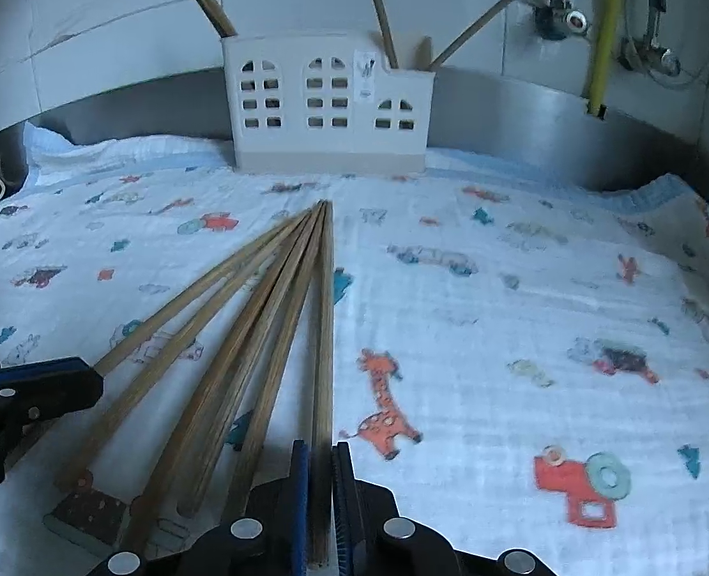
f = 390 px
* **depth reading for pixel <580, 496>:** 0.112 m
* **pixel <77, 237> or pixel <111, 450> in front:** pixel <111, 450>
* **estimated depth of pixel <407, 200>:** 0.318 m
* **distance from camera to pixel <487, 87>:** 0.394 m
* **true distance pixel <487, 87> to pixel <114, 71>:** 0.475 m
